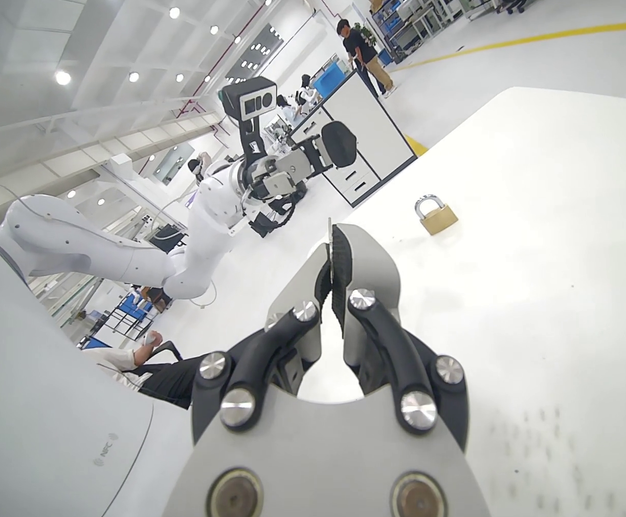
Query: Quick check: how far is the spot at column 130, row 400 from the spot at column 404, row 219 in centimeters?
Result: ~55 cm
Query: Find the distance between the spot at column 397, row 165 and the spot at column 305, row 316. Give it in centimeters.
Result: About 265 cm, straight-line.
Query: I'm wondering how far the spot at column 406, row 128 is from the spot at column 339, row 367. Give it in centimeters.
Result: roughly 322 cm
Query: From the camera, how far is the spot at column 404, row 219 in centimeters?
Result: The camera is 45 cm from the spot at column 404, row 219.
